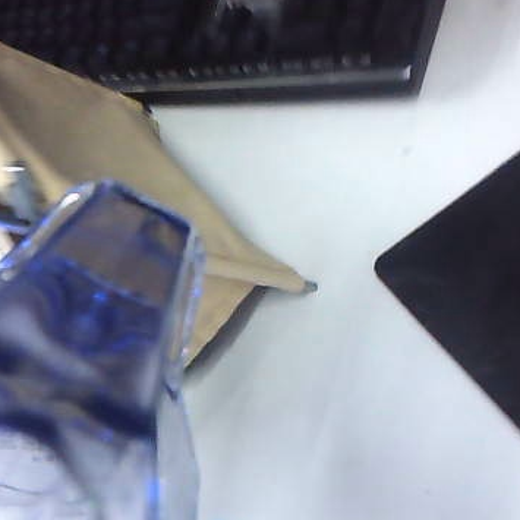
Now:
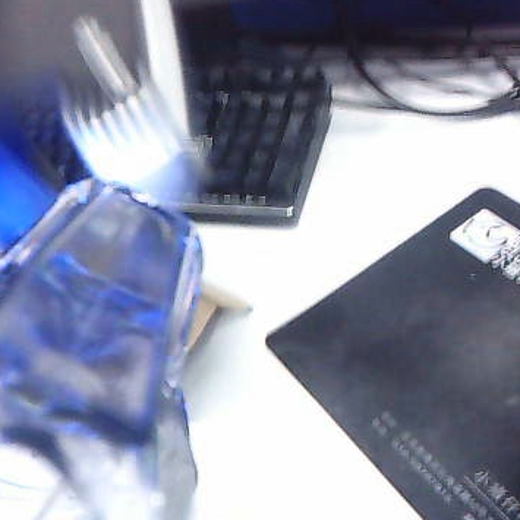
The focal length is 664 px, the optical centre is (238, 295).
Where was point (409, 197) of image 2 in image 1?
out of view
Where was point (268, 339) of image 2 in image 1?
[379, 264]
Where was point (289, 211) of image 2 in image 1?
[406, 73]
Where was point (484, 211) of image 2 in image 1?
out of view
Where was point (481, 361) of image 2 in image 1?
out of view
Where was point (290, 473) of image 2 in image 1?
[413, 460]
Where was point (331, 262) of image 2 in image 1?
[469, 146]
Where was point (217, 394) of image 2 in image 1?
[309, 343]
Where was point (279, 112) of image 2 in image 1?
out of view
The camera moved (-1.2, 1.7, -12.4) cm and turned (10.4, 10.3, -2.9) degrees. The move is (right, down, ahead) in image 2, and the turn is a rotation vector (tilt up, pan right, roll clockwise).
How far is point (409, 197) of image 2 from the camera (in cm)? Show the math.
Same point in image 1: out of view, so can't triangulate
Estimated depth ≈ 50.4 cm
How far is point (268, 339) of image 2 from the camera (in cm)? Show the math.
Same point in image 1: (379, 264)
Lens distortion: small
Without the rotation = (379, 264) rotated by (-10.4, -10.3, 2.9) degrees = (256, 389)
Disparity in y = 389 − 339 = 50 px
Pixels from centre = 389 − 295 = 94 px
Depth = (focal length × move down − pixels from centre × move ahead) / disparity = (664 × 1.7 − 94 × (-12.4)) / 50 = (1128.8 − (-1165.6)) / 50 = 2294.4 / 50 = 45.9 cm
